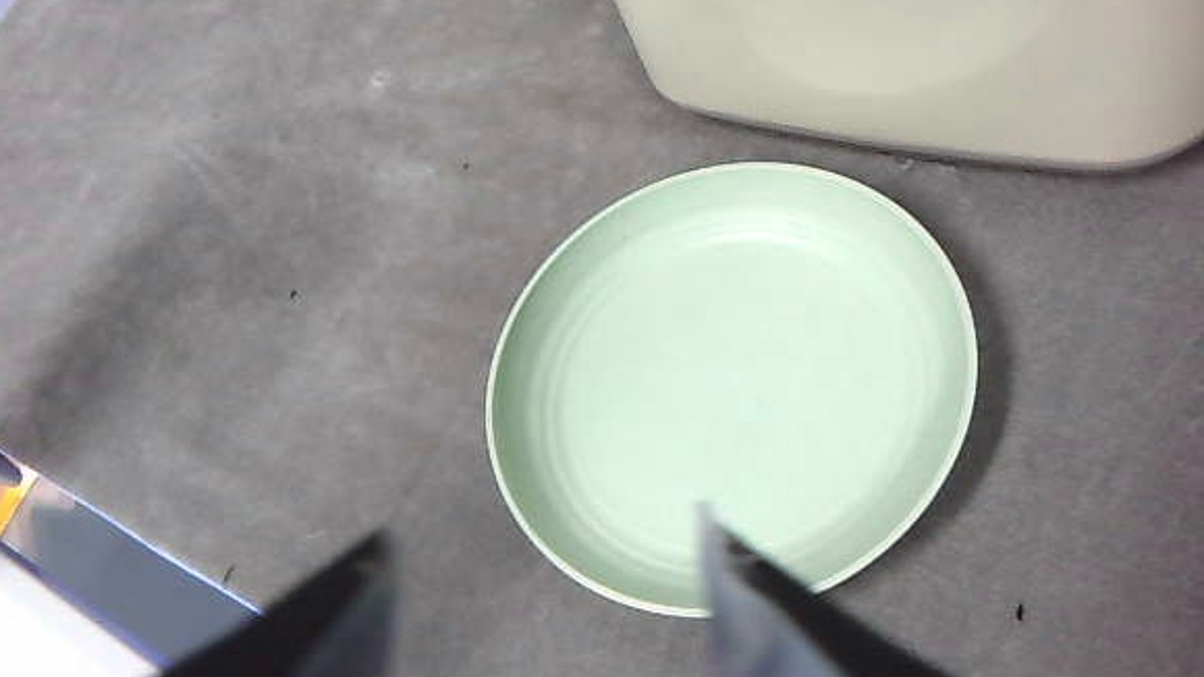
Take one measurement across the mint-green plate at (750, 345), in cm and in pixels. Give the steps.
Physical size ≈ 19.4 cm
Opposite edges: (488, 436), (974, 335)
Apparent size = √((974 - 488)² + (436 - 335)²) = 496 px
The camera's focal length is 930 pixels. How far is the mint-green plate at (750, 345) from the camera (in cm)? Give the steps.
Depth = focal length × physical size / apparent size = 930 × 19.4 / 496 = 36.4 cm
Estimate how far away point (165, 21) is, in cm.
68.8
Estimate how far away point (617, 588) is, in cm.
35.4
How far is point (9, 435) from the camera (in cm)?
55.8
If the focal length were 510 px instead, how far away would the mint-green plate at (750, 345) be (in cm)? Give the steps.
Depth = focal length × physical size / apparent size = 510 × 19.4 / 496 = 19.9 cm
